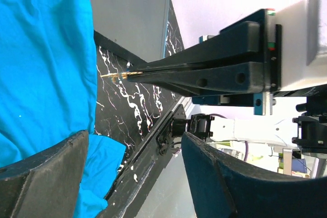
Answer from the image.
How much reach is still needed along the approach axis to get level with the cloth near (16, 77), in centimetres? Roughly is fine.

14

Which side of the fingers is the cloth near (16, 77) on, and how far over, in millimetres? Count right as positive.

-178

